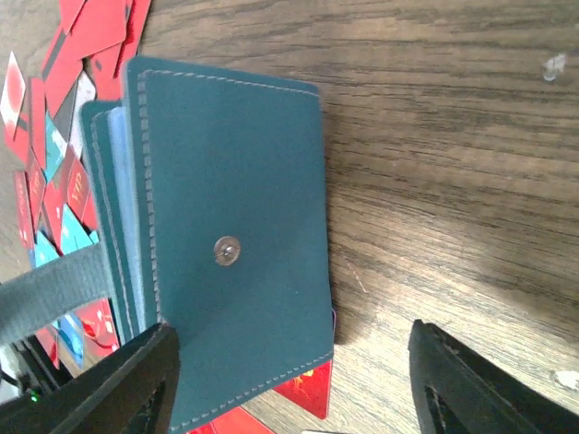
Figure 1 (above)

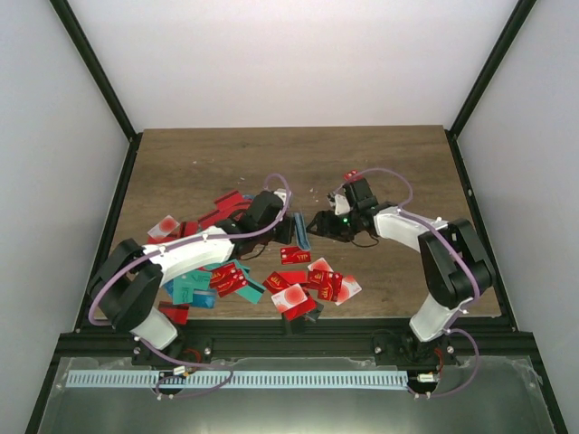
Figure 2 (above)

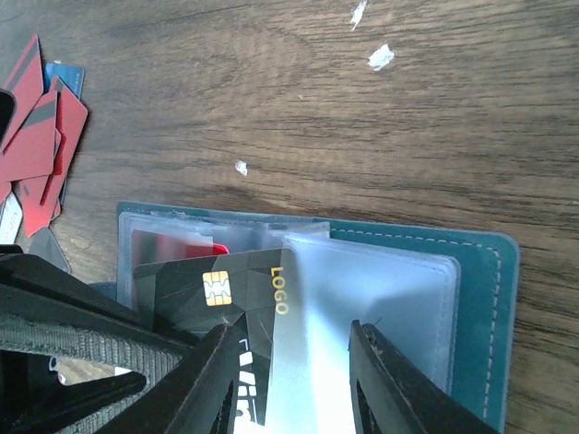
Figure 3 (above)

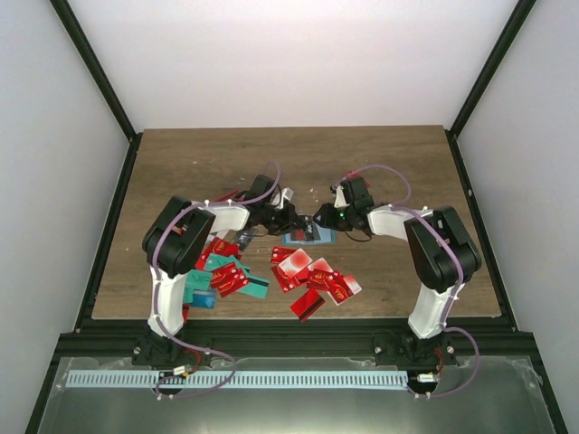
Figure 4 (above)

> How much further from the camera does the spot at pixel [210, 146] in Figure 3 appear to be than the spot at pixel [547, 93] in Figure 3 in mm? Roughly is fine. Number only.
65
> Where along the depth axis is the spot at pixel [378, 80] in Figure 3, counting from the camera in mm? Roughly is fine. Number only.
110
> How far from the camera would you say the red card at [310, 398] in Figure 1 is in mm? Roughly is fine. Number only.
163
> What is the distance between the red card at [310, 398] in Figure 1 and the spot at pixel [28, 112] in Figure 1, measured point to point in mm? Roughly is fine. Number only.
397
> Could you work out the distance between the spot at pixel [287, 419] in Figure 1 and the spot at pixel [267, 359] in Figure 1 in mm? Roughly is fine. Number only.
74
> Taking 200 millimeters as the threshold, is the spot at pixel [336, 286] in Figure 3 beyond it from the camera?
No.
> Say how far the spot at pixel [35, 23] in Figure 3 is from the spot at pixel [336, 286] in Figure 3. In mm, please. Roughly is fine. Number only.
295
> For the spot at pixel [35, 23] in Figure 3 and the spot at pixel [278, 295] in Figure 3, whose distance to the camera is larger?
spot at pixel [35, 23] in Figure 3
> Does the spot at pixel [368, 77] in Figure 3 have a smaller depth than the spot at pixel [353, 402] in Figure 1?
Yes.
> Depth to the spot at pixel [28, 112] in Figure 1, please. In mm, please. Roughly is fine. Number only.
368
